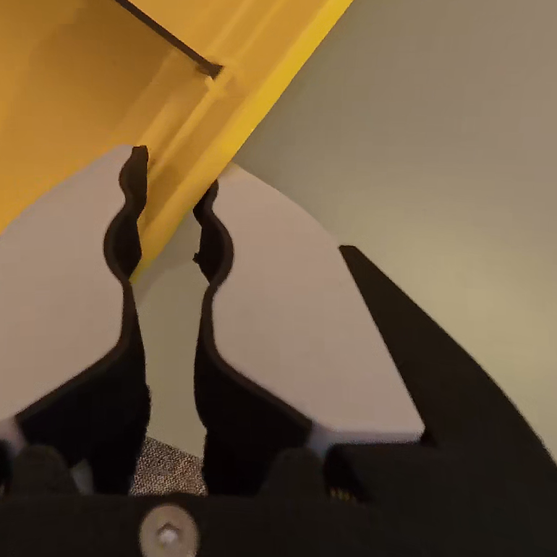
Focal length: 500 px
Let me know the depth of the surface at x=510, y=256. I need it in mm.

275 mm.

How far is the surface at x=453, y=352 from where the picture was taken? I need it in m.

0.084 m.

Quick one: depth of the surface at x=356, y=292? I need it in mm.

90 mm.

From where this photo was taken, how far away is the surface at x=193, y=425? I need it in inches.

10.5 in.

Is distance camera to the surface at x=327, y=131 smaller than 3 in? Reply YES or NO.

NO.

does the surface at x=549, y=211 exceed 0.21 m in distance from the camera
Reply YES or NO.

YES.

